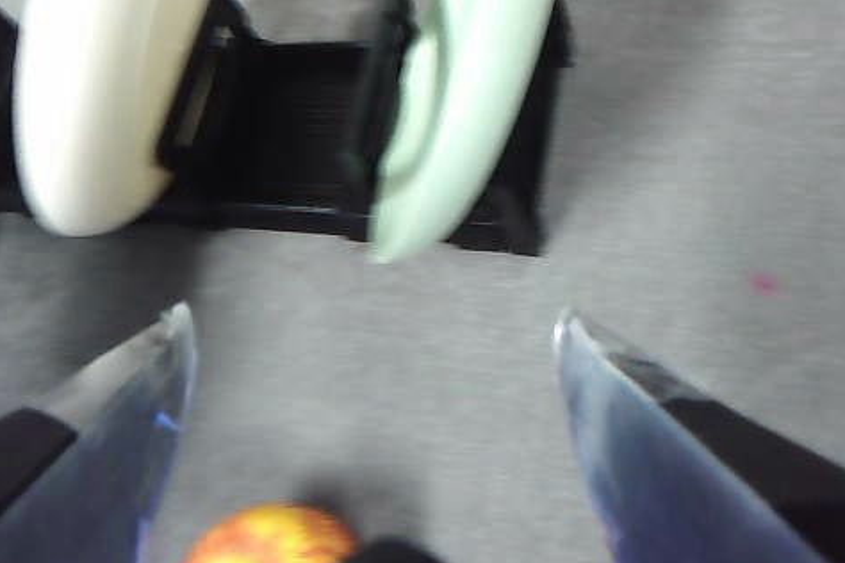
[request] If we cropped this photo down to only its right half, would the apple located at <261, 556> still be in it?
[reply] No
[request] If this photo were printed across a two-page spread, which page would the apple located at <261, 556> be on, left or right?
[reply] Left
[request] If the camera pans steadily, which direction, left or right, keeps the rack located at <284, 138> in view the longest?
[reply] Left
